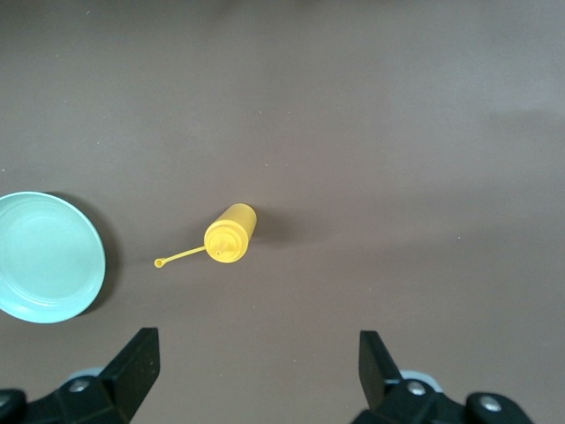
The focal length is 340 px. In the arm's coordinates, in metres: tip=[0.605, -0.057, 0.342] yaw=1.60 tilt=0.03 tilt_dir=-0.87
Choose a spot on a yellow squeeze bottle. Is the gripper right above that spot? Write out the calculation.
Yellow squeeze bottle: at (228, 234)
Where the gripper would land: (280, 222)
Error right in the image ≈ -0.051 m
Error up in the image ≈ 0.012 m (as if seen from straight overhead; perspective puts the point's pixel below the landing spot)
Image right, in the arm's axes = (cos(yaw), sin(yaw)) = (cos(1.60), sin(1.60)) = (-0.029, 1.000)
Image up, in the arm's axes = (-sin(yaw), cos(yaw)) = (-1.000, -0.029)
Move = error right × image right + error up × image up = -0.051 × (-0.029, 1.000) + 0.012 × (-1.000, -0.029) = (-0.011, -0.051) m
New position = tip + move = (0.605, -0.057) + (-0.011, -0.051) = (0.594, -0.108) m
Length of the move = √((-0.011)² + (-0.051)²) = 0.052 m
Lined up (within 0.02 m)? 0.052 ≥ 0.02, so no
